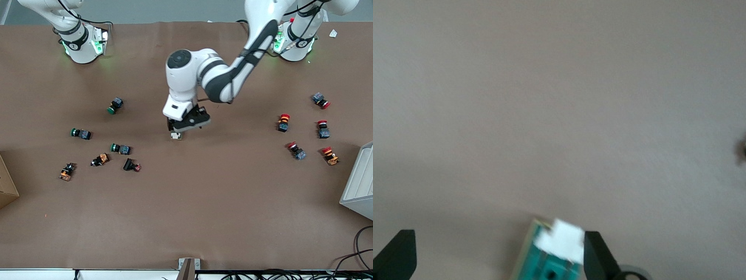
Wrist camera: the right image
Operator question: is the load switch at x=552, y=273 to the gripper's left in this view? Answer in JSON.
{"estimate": false}

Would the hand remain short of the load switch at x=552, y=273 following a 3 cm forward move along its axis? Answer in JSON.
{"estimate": true}

